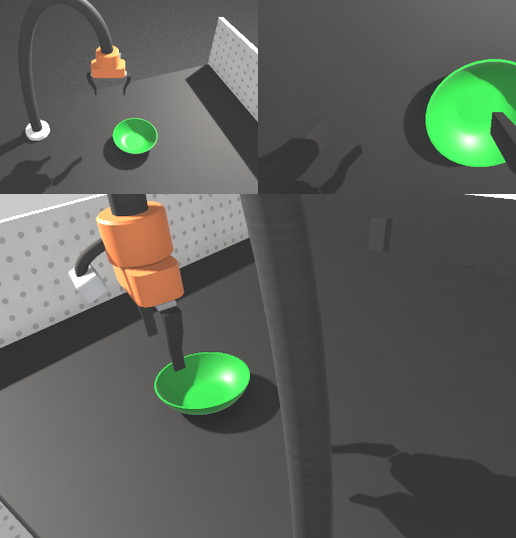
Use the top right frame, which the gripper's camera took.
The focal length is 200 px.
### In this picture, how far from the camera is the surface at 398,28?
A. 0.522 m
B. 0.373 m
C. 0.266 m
C

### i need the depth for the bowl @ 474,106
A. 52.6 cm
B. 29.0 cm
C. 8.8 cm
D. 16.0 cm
B

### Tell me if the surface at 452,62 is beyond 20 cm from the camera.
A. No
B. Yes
B

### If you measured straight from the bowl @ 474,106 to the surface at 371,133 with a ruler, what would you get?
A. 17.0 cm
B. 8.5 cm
A

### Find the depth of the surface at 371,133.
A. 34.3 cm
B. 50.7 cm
A

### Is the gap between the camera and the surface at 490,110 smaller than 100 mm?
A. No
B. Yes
A

